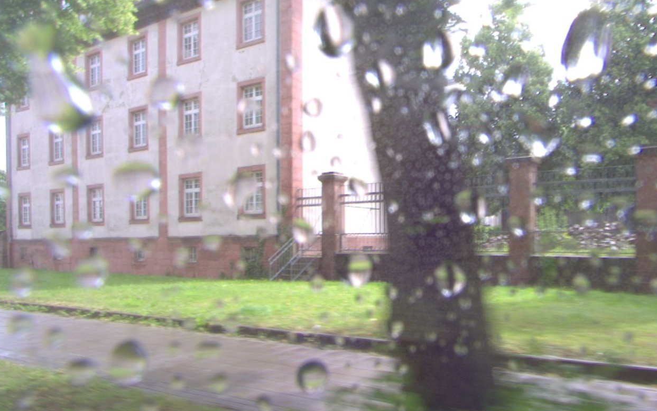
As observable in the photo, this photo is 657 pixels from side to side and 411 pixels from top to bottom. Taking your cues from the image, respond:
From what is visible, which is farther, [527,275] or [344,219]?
[344,219]

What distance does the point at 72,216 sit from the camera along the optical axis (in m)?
30.0

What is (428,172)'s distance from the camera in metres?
2.43

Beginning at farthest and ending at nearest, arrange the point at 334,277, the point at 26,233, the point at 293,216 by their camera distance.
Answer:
the point at 26,233
the point at 293,216
the point at 334,277

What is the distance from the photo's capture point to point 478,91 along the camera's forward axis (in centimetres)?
243

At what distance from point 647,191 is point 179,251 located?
18913 mm

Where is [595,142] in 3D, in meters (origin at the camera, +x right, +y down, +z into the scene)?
(14.64, -3.39, 27.30)

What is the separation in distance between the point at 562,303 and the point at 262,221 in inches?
529

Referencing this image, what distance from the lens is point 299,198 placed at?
66.2ft

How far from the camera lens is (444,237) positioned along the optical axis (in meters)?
2.34

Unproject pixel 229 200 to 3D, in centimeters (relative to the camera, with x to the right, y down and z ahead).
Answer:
(-404, -16, 2224)

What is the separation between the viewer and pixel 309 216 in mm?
20616

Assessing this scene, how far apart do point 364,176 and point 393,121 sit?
21.3m

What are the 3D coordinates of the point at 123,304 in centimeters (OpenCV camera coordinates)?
(-429, 204, 1147)

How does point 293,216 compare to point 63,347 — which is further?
point 293,216

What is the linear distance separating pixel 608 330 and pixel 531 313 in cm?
155

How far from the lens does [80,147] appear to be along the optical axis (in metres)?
29.6

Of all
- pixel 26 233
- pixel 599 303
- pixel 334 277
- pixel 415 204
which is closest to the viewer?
pixel 415 204

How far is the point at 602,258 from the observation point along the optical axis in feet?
42.4

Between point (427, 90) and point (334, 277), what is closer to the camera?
point (427, 90)

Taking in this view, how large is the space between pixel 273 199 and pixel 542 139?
675 inches

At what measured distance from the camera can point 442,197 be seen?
2400mm

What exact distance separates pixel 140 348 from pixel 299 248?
41.4 feet
